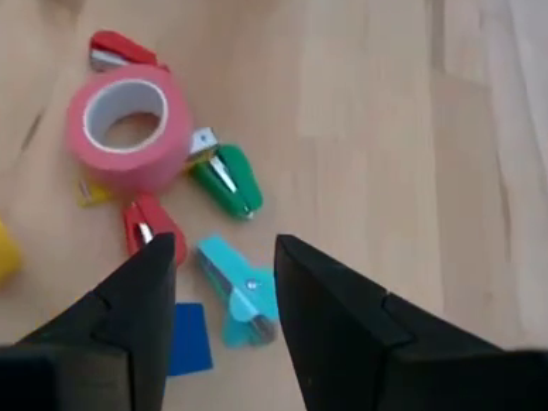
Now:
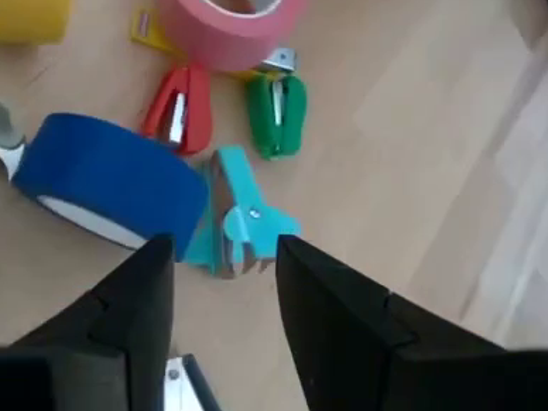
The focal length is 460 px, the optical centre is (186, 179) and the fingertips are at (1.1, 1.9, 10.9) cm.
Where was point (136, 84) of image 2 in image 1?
[107, 239]
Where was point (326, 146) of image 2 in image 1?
[289, 172]
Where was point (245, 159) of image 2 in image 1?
[224, 241]
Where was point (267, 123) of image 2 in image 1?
[225, 194]
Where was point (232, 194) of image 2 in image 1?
[226, 279]
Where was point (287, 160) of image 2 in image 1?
[261, 211]
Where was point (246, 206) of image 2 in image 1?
[242, 283]
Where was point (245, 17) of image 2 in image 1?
[149, 143]
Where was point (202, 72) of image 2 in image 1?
[149, 197]
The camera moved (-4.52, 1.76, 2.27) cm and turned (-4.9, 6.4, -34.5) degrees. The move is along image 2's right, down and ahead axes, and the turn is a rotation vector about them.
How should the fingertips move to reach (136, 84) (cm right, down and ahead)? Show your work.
In image 1: (107, 239)
Lens distortion: small
With the camera's turn undone = (107, 239) rotated by (4.9, -6.4, 34.5) degrees = (47, 131)
Parallax in x = 47 - 136 = -89 px
Pixels from centre = 47 - 186 = -139 px
Depth = (focal length * move right - pixels from centre * move ahead) / parallax = (460 * (-4.52) - (-139) * 2.27) / (-89) = (-2079.2 - (-315.53)) / (-89) = -1763.67 / (-89) = 19.8 cm
Right of the camera = (x - centre x) * depth / focal length = (136 - 186) * 19.8 / 460 = -2.2 cm
Down from the camera = (y - centre y) * depth / focal length = (84 - 179) * 19.8 / 460 = -4.1 cm
From the fingertips = (right, down, depth) - fingertips = (-2.2, -4.1, 19.8) - (1.1, 1.9, 10.9) = (-3.3, -6.0, 8.9) cm
Would closing now pinch that exact spot? no
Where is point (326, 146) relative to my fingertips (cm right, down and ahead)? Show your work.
In image 1: (289, 172)
Lens distortion: small
With the camera's turn undone = (289, 172) rotated by (4.9, -6.4, 34.5) degrees = (237, 179)
Parallax in x = 237 - 326 = -89 px
Pixels from centre = 237 - 186 = 51 px
Depth = (focal length * move right - pixels from centre * move ahead) / parallax = (460 * (-4.52) - 51 * 2.27) / (-89) = (-2079.2 - 115.77) / (-89) = -2194.97 / (-89) = 24.7 cm
Right of the camera = (x - centre x) * depth / focal length = (326 - 186) * 24.7 / 460 = 7.5 cm
Down from the camera = (y - centre y) * depth / focal length = (146 - 179) * 24.7 / 460 = -1.8 cm
From the fingertips = (right, down, depth) - fingertips = (7.5, -1.8, 24.7) - (1.1, 1.9, 10.9) = (6.4, -3.7, 13.8) cm
Would closing now pinch that exact spot? no
